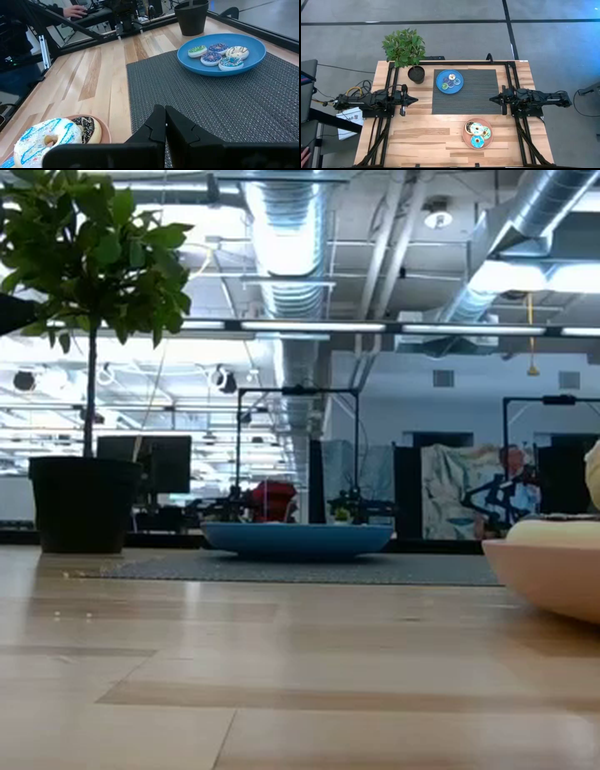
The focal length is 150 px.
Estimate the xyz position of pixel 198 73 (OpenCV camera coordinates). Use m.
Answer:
(0.108, -0.028, 0.338)

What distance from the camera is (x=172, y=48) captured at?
1.697 ft

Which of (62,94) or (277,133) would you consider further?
(62,94)

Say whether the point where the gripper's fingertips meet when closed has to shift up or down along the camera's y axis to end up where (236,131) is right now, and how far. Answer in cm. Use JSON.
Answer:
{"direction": "down", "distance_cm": 5.2}

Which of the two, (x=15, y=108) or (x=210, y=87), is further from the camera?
(x=15, y=108)

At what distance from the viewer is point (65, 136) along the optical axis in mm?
213

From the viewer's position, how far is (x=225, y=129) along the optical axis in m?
0.242

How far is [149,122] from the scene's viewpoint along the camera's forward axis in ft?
0.257

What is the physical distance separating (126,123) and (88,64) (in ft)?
1.201

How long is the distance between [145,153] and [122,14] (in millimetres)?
721

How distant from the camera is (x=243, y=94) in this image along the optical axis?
0.944 feet

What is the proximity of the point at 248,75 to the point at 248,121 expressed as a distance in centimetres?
12.5

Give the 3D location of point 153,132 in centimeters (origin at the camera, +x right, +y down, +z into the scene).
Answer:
(0.2, 2.1, 6.8)

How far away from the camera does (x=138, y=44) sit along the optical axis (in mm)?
621

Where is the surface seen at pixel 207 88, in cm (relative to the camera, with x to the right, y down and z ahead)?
(12.4, 0.6, 32.5)

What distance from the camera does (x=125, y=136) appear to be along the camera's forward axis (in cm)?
27.3

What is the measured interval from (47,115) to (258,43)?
1.777 feet

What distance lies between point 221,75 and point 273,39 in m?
0.228

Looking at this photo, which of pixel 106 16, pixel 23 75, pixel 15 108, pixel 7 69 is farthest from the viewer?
pixel 106 16

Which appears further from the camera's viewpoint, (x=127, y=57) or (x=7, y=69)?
(x=7, y=69)

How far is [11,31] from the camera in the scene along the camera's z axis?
0.713 metres

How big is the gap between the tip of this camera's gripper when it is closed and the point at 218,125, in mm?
181

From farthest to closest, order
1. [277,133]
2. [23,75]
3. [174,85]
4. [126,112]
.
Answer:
[23,75], [174,85], [126,112], [277,133]

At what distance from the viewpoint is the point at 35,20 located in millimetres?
631

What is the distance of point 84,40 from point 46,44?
0.170 m

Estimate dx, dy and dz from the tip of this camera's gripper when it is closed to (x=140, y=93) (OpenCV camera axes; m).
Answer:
(-0.031, -0.001, 0.253)

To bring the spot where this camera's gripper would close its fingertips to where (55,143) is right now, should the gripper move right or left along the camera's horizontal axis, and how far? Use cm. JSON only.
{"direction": "left", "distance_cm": 13.8}
